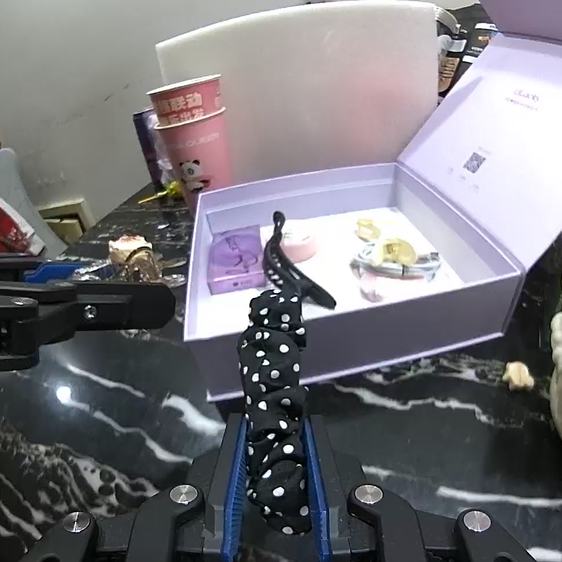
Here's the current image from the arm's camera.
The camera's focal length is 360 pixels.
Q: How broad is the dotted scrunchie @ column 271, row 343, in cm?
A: 1.9 cm
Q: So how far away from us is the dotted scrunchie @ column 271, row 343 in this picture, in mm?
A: 129 mm
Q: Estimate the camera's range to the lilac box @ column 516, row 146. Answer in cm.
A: 21.1 cm
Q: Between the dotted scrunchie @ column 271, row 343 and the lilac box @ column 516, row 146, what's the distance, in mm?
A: 260 mm
